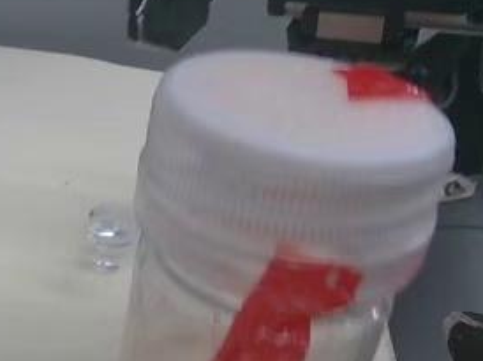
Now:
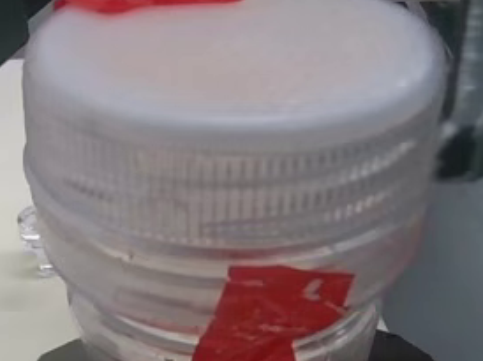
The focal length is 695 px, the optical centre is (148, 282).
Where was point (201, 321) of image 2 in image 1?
moved
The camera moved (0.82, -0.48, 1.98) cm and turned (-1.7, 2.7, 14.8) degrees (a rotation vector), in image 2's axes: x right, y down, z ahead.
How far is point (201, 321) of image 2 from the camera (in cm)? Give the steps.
In image 1: it moved, so can't triangulate
Depth by eye ≈ 5.7 cm
